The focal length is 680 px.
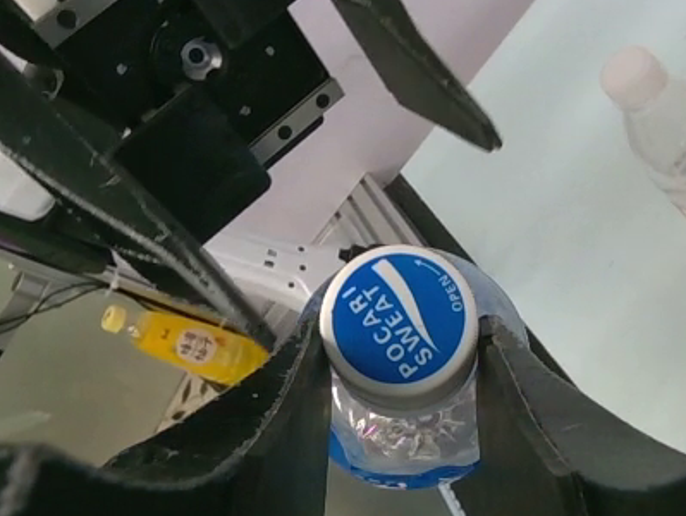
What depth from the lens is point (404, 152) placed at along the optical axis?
942mm

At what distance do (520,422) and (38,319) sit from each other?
2.961 ft

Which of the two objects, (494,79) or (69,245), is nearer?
(69,245)

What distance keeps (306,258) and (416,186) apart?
0.28m

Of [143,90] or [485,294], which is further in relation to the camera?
[143,90]

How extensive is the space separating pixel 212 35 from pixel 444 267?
0.16 m

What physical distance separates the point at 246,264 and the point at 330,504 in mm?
504

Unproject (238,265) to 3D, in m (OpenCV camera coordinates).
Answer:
(-0.089, 0.006, 0.595)

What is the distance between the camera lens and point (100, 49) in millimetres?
233

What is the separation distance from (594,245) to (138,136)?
0.47 metres

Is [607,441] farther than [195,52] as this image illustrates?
No

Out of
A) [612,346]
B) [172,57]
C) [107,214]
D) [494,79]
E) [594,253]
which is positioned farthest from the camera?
[494,79]

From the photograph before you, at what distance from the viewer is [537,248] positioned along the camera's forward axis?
650 millimetres

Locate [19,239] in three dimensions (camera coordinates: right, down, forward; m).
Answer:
(-0.244, -0.014, 0.535)

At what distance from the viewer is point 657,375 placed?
503 millimetres

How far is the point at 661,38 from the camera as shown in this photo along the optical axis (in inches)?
24.67

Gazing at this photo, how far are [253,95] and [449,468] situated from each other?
0.17m

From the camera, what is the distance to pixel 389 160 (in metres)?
0.94

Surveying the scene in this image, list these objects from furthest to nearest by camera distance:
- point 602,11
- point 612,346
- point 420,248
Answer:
1. point 602,11
2. point 612,346
3. point 420,248

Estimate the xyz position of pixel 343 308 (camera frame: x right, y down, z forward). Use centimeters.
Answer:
(0.0, 0.9, 12.6)

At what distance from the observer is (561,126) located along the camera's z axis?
0.69m

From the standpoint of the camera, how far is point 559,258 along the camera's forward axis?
0.62 m

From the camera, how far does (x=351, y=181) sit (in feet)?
3.10
